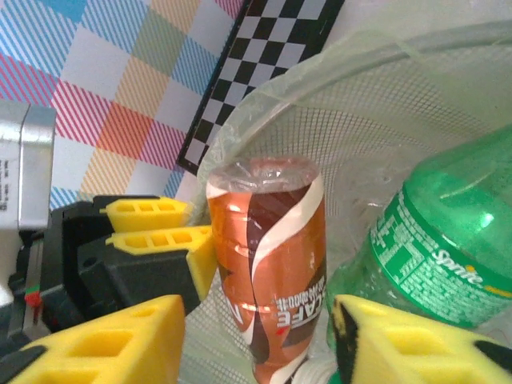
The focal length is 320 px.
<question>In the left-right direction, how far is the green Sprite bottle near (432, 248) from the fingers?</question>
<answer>6.5 cm to the right.</answer>
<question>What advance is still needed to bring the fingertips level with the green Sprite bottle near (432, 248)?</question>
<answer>2.7 cm.</answer>
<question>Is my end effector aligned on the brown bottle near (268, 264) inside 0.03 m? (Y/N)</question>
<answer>Y.</answer>
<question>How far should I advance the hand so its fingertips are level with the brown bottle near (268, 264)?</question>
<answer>4.4 cm.</answer>
